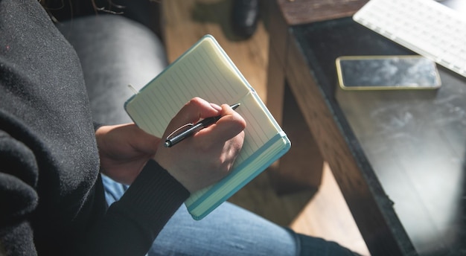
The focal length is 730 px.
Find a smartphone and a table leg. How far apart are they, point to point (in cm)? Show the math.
Smartphone: at (387, 72), depth ~ 106.8 cm
Table leg: at (300, 138), depth ~ 137.9 cm
Offset in the image plane ~ 14.0 cm
Depth offset = 137.9 - 106.8 = 31.1 cm
Total distance = sqrt(offset in the image plane**2 + depth offset**2) = sqrt(14.0**2 + 31.1**2) = 34.1 cm
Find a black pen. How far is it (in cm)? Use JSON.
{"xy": [193, 129], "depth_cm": 88.8}
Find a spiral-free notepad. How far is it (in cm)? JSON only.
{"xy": [218, 90], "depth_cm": 93.8}
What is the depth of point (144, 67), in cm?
130.2
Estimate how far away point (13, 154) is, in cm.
75.2
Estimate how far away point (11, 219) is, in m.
0.775
